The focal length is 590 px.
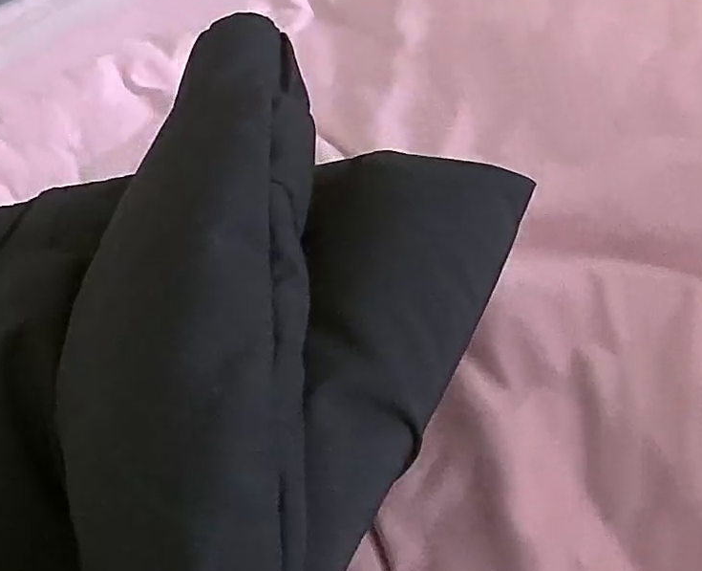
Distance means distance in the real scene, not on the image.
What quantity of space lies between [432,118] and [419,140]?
0.056 ft

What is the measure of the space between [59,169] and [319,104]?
0.742 ft

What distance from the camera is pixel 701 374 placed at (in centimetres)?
19.2

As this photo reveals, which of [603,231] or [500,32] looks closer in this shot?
[603,231]

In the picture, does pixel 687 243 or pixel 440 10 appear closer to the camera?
pixel 687 243

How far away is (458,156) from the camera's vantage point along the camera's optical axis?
1.007ft

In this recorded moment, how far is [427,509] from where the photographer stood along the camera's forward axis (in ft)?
0.64

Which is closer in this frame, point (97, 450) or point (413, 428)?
point (97, 450)

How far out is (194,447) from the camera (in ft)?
0.26

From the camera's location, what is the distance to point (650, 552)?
16.8 centimetres

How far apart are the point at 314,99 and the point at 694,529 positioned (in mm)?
331

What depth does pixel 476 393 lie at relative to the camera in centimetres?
22.3

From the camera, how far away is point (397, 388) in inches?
5.09

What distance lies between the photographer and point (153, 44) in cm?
48.4

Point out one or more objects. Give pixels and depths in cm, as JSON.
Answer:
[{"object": "bed", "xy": [687, 397], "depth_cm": 19.0}]

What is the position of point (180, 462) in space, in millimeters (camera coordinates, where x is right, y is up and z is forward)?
(-23, -25, 77)

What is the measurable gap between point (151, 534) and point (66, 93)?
1.650 ft

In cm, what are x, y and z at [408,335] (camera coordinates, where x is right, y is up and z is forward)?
(1.3, -1.1, 13.5)
